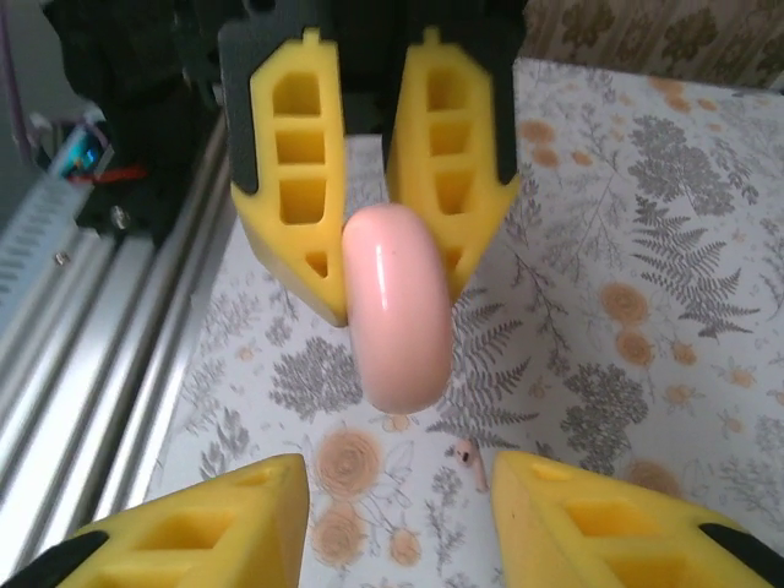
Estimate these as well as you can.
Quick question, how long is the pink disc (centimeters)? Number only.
4.6
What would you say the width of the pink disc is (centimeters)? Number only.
2.2
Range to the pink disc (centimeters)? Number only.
9.5
